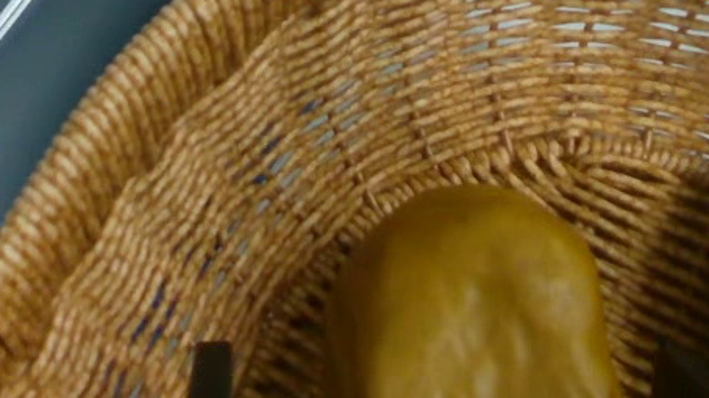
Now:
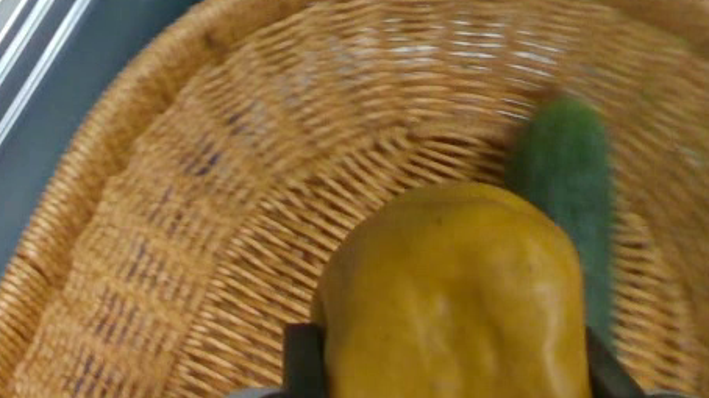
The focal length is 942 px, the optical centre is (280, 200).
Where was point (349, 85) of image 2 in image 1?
[483, 71]
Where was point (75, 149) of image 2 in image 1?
[80, 128]
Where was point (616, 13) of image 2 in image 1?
out of view
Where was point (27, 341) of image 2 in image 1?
out of view
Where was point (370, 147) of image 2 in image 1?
[508, 168]
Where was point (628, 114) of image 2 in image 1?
out of view
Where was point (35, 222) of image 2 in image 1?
out of view
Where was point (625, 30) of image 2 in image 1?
out of view
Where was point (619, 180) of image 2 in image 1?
out of view
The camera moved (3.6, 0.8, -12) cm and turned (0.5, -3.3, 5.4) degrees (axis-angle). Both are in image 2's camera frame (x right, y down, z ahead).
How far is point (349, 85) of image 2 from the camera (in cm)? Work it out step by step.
Match in image 1: (483, 71)
Lens distortion: small
With the camera's turn undone = (483, 71) rotated by (-0.5, 3.3, -5.4) degrees = (527, 56)
Disparity in x = 527 - 349 = 178 px
Pixels from centre = 527 - 280 = 247 px
Depth = (focal length * move right - pixels from centre * move ahead) / disparity = (942 * 3.6 - 247 * (-12)) / 178 = (3391.2 - (-2964)) / 178 = 6355.2 / 178 = 35.7 cm
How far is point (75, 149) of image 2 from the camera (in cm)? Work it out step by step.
Match in image 1: (80, 128)
Lens distortion: small
With the camera's turn undone = (80, 128) rotated by (-0.5, 3.3, -5.4) degrees = (131, 153)
Disparity in x = 131 - 75 = 56 px
Pixels from centre = 131 - 280 = -149 px
Depth = (focal length * move right - pixels from centre * move ahead) / disparity = (942 * 3.6 - (-149) * (-12)) / 56 = (3391.2 - 1788) / 56 = 1603.2 / 56 = 28.6 cm
